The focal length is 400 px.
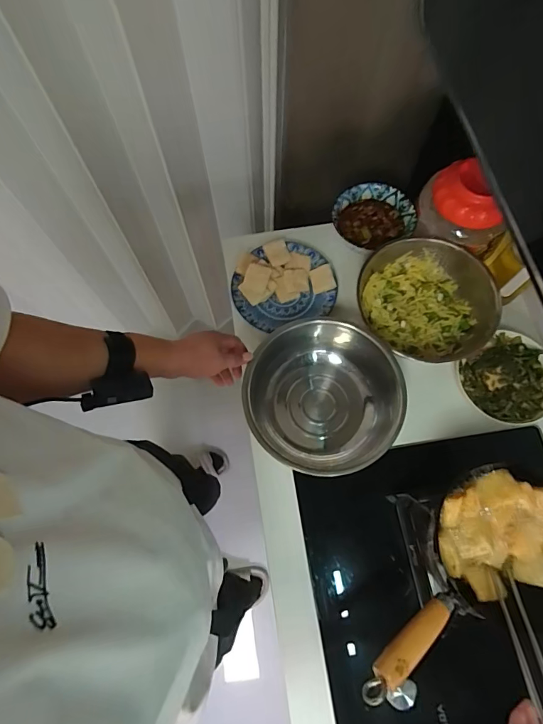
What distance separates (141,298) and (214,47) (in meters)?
0.784

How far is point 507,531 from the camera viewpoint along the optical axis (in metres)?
0.552

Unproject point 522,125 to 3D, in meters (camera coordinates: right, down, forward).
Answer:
(0.276, -0.260, 0.445)

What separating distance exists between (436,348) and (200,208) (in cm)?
72.8

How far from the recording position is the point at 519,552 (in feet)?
1.819

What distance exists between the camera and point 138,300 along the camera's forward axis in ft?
4.412

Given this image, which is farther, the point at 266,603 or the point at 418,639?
the point at 266,603

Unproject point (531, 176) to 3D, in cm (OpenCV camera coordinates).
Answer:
(31.2, -22.3, 48.4)

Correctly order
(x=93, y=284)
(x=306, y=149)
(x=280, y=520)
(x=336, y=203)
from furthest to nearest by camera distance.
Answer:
(x=93, y=284) > (x=306, y=149) > (x=280, y=520) > (x=336, y=203)

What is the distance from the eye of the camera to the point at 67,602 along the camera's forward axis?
261mm

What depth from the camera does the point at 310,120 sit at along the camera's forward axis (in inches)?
42.11

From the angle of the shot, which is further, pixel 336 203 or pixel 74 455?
pixel 336 203

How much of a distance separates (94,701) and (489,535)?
19.86 inches

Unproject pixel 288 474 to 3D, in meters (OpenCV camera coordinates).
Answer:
(0.040, 0.265, 0.957)

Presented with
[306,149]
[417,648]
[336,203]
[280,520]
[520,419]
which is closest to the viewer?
[417,648]

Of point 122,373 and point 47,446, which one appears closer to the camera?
point 47,446

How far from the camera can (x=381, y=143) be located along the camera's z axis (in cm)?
109.0

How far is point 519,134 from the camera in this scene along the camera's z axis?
45.3 centimetres

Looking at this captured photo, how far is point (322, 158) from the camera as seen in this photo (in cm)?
114.8

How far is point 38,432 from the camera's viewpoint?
0.312 meters

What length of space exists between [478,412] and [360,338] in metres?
0.247

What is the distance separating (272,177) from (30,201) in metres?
0.655

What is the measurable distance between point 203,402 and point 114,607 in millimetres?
1300
